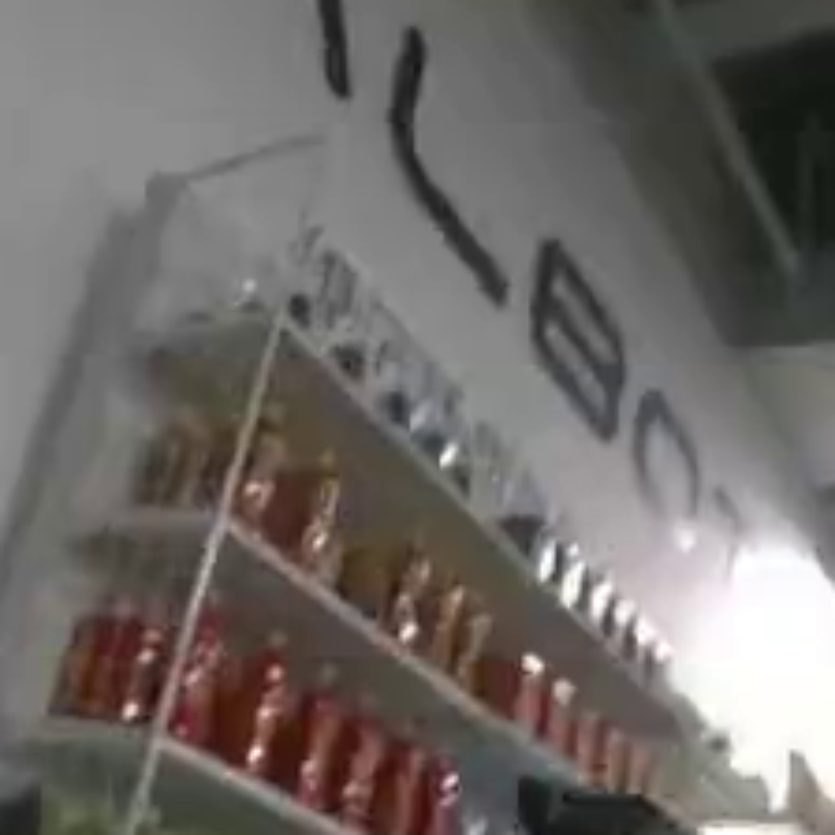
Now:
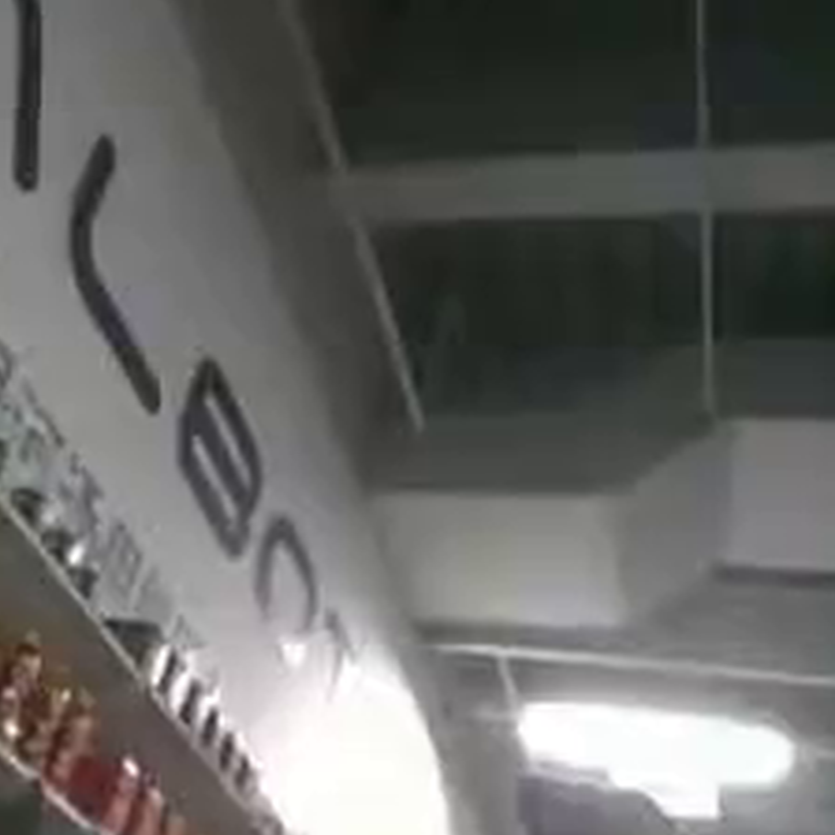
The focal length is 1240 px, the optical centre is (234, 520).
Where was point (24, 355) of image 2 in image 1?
[364, 266]
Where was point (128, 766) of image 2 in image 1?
[530, 663]
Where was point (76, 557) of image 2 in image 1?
[448, 458]
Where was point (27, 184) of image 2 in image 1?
[342, 91]
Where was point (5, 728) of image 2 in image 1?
[404, 635]
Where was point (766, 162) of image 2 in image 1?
out of view
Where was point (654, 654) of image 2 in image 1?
out of view
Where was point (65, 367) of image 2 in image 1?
[408, 270]
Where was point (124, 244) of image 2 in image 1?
[449, 132]
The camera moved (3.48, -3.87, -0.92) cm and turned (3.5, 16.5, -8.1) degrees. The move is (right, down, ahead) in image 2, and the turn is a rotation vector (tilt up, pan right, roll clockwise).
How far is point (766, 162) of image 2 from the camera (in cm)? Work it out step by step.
Match in image 1: out of view, so can't triangulate
Depth: about 361.4 cm
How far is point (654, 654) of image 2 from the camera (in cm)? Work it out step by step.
Match in image 1: out of view, so can't triangulate
Depth: about 612.6 cm
